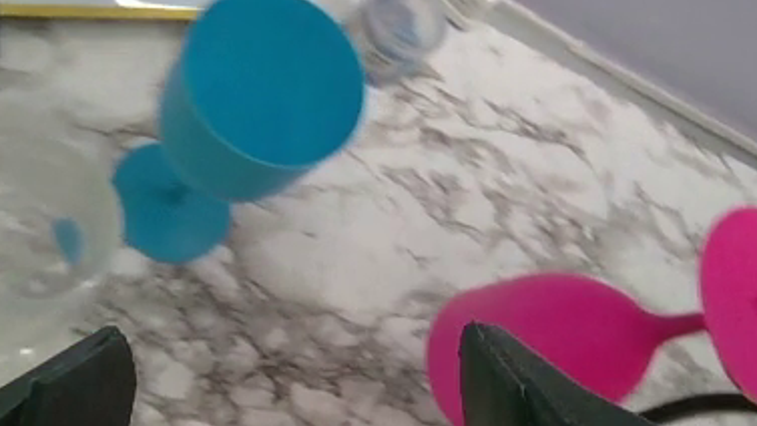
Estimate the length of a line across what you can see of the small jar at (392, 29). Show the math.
Real span: about 5.6 cm
Edges: (361, 3), (425, 58)
Span in the image = sqrt((425 - 361)^2 + (58 - 3)^2) = 84 px
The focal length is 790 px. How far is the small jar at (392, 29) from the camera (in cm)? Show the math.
Depth = focal length * real span / span in the image = 790 * 5.6 / 84 = 52.7 cm
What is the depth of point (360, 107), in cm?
34.4
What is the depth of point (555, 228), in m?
0.61
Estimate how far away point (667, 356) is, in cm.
63.2
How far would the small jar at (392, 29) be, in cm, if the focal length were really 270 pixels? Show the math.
Depth = focal length * real span / span in the image = 270 * 5.6 / 84 = 18.0 cm
